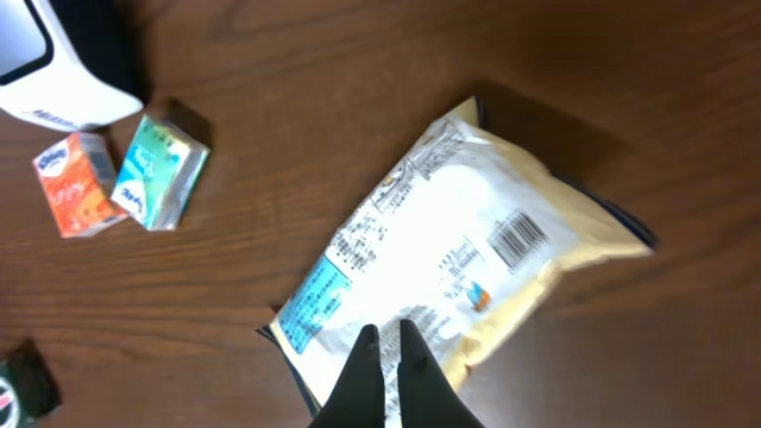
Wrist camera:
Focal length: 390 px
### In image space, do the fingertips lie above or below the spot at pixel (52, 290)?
below

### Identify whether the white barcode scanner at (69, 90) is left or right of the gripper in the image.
left

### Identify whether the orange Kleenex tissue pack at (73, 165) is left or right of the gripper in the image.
left

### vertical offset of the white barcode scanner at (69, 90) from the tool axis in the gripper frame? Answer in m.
0.037 metres up

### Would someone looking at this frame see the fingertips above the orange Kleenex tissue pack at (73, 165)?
no

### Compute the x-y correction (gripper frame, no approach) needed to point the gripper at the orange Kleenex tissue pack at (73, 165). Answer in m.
0.244 metres left / 0.022 metres down

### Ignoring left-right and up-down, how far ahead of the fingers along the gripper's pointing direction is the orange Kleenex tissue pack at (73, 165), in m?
0.219 metres

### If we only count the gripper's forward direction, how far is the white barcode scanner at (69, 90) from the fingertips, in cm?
20.9 centimetres

